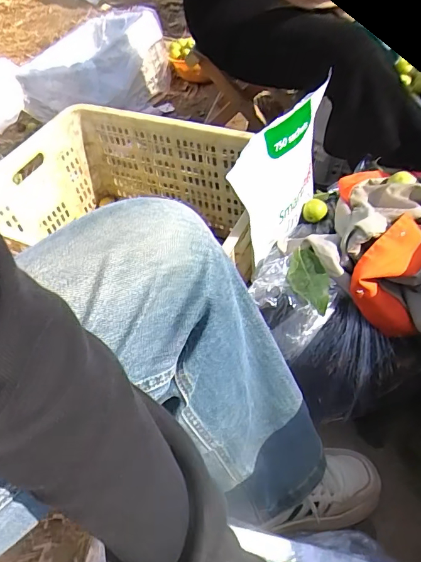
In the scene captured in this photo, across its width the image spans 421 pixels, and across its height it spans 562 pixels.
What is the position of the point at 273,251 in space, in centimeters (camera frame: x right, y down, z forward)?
(9.4, -4.5, 63.0)

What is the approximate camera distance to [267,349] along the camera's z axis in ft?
1.440

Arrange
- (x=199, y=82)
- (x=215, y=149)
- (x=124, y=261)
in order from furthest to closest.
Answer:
1. (x=199, y=82)
2. (x=215, y=149)
3. (x=124, y=261)

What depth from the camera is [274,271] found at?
0.533 metres

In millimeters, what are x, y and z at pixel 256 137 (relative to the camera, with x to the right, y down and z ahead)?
(58, -181, 529)

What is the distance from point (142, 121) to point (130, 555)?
27.79 inches

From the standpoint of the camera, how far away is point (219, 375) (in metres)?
0.375

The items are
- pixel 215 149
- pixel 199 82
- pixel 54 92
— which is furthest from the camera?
pixel 199 82

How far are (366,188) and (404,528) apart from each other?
0.507m

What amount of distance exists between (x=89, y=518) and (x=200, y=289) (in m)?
0.163

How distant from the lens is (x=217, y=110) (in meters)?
1.182

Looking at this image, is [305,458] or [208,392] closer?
[208,392]

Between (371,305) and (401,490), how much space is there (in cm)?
32.3

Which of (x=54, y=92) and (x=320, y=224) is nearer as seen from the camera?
(x=320, y=224)

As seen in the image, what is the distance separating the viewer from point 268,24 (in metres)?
0.830

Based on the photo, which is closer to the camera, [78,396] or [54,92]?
[78,396]

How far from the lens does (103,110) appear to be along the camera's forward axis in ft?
2.653

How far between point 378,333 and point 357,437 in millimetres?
198

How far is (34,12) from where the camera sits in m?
2.235

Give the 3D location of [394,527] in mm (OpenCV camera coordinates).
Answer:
(273, 365, 621)

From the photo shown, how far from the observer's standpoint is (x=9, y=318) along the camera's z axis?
0.634ft

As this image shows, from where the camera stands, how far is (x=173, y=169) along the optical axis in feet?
2.705

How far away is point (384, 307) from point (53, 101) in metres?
1.124
